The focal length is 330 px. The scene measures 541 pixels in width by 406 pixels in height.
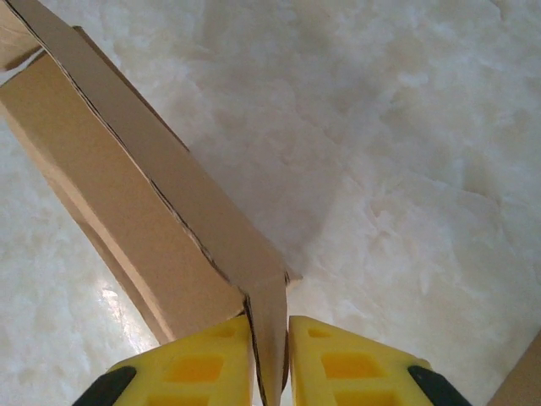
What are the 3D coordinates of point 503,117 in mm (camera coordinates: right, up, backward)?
(197, 75, -279)

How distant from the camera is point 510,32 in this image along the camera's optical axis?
0.29 meters

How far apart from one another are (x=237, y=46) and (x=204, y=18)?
4.7cm

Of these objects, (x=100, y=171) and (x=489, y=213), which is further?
(x=489, y=213)

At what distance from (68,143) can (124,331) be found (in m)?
0.20

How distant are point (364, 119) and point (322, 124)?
0.04 m

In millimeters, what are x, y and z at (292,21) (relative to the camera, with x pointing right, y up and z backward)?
(20, 176, -314)

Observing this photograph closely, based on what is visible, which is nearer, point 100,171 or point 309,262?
point 100,171

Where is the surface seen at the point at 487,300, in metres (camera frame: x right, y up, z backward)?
(0.167, -0.073, -0.254)

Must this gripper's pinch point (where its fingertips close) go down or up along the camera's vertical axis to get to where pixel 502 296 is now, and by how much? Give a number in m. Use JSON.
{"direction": "down", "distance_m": 0.034}

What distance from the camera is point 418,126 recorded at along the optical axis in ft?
0.93

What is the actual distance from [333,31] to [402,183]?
15.6 cm

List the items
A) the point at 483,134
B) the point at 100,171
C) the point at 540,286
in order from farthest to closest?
1. the point at 483,134
2. the point at 540,286
3. the point at 100,171

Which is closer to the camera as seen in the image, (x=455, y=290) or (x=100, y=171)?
(x=100, y=171)

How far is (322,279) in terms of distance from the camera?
0.881ft

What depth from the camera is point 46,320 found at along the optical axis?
0.922 ft

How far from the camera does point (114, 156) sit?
0.429 feet

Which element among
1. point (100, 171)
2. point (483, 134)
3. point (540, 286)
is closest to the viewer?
point (100, 171)

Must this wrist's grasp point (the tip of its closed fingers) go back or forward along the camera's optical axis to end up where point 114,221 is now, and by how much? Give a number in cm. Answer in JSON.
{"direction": "forward", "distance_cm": 3.4}

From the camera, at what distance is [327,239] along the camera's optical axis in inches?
10.78

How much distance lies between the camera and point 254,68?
1.012 feet

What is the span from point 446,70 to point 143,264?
0.30 meters

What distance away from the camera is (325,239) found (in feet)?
0.90

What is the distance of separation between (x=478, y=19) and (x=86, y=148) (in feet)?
1.12

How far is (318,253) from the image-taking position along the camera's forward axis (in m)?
0.27

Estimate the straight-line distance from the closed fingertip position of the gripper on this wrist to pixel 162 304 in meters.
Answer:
0.05

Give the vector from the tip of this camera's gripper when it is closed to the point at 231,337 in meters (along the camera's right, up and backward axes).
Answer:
(-0.010, 0.005, 0.017)
